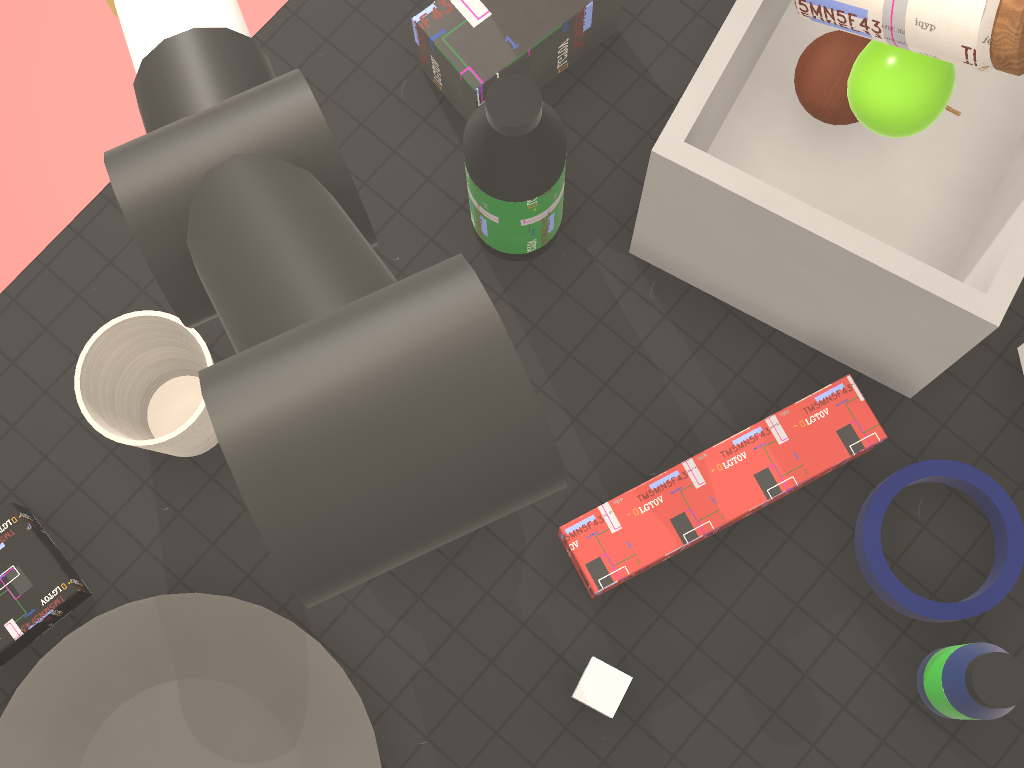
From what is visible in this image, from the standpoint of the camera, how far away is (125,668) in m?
0.839

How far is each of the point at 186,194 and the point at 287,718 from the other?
1.383 ft

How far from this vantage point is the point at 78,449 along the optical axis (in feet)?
2.883

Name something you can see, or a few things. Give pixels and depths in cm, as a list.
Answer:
- box [721, 486]: 82.7 cm

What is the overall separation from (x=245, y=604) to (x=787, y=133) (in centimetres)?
45.8

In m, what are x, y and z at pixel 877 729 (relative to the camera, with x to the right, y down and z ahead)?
(0.218, 0.206, 0.835)

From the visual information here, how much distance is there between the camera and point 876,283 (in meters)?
0.744

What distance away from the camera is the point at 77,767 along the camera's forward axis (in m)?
0.831

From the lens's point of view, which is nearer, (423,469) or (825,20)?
(423,469)

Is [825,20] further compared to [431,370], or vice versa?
[825,20]

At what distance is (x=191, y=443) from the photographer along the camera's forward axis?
2.699 ft

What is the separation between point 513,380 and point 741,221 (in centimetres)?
42.1

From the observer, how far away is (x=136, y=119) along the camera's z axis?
6.146 feet

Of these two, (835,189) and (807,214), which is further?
(835,189)

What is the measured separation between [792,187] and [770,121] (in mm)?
48

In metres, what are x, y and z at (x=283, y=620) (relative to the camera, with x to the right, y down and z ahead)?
(-0.136, 0.140, 0.831)

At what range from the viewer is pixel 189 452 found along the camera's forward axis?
2.798 ft

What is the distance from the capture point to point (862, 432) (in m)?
0.834
